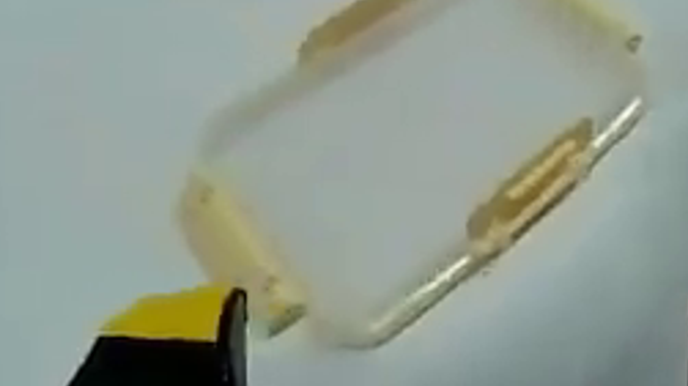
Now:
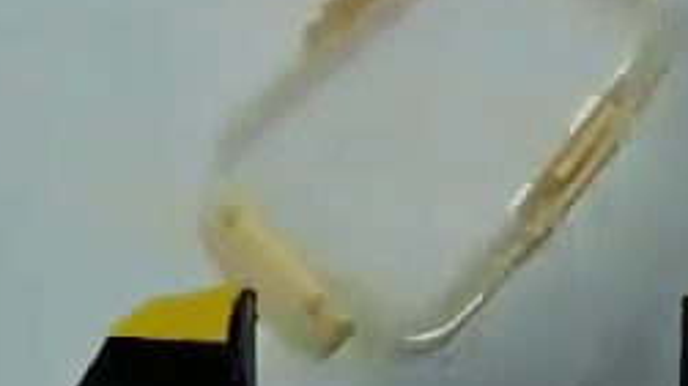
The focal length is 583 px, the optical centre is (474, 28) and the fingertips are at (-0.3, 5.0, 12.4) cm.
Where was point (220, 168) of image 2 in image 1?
[201, 158]
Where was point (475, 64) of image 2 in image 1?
[452, 93]
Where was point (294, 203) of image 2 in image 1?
[267, 195]
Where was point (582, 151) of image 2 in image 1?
[539, 180]
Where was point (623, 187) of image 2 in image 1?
[580, 220]
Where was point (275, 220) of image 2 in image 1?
[247, 207]
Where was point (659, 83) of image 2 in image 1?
[626, 131]
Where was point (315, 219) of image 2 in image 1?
[284, 211]
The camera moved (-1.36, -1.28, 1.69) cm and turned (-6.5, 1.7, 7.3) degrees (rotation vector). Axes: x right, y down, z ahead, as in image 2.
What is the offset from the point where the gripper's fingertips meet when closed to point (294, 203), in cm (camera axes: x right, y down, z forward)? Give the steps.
Same point in image 1: (267, 195)
Lens distortion: significant, but it mostly cancels in the depth
Corrected for the turn = (267, 195) rotated by (6.5, -1.7, -7.3) degrees = (272, 152)
Disparity in y = 152 − 203 = -51 px
Pixels from centre = 152 − 28 = 124 px
Depth = (focal length × move down − pixels from centre × move ahead) ÷ disparity = (583 × (-1.28) − 124 × 1.69) ÷ (-51) = (-746.24 − 209.56) ÷ (-51) = -955.8 ÷ (-51) = 18.7 cm
Right of the camera ≈ -6.2 cm
Down from the camera ≈ 6.0 cm
From the fingertips = (right, down, depth) − fingertips = (-6.2, 6.0, 18.7) − (-0.3, 5.0, 12.4) = (-5.9, 1.0, 6.3) cm
If I closed now, would that point be between the fingertips? no
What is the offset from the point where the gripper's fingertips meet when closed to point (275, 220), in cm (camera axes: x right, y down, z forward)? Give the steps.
Same point in image 1: (247, 207)
Lens distortion: significant, but it mostly cancels in the depth
Corrected for the turn = (247, 207) rotated by (6.5, -1.7, -7.3) degrees = (254, 166)
Disparity in y = 166 − 220 = -54 px
Pixels from centre = 166 − 28 = 138 px
Depth = (focal length × move down − pixels from centre × move ahead) ÷ disparity = (583 × (-1.28) − 138 × 1.69) ÷ (-54) = (-746.24 − 233.22) ÷ (-54) = -979.46 ÷ (-54) = 18.1 cm
Right of the camera ≈ -6.7 cm
Down from the camera ≈ 6.5 cm
From the fingertips = (right, down, depth) − fingertips = (-6.7, 6.5, 18.1) − (-0.3, 5.0, 12.4) = (-6.4, 1.5, 5.7) cm
If I closed now, would that point be between the fingertips? no
